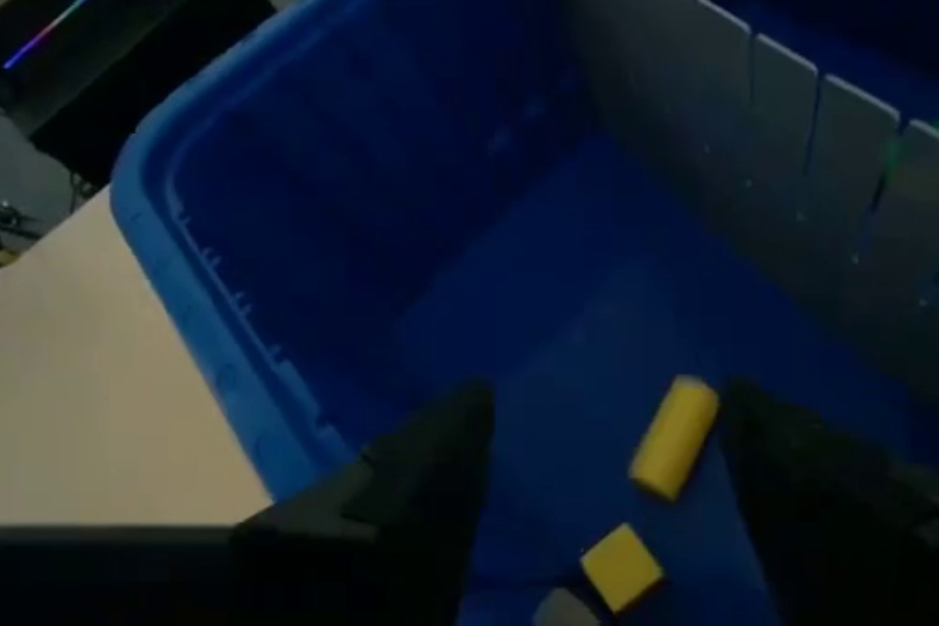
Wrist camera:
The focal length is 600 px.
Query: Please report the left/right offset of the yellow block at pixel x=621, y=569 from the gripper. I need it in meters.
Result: Right by 0.021 m
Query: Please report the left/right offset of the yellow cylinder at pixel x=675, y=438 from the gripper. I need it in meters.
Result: Right by 0.053 m
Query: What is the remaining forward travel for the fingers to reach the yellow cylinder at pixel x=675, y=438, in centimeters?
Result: Approximately 18.4 cm
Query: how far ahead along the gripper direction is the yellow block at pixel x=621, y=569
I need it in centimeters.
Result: Approximately 14.0 cm
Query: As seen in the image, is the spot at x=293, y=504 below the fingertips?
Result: Yes
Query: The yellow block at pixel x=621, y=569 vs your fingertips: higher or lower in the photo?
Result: Lower
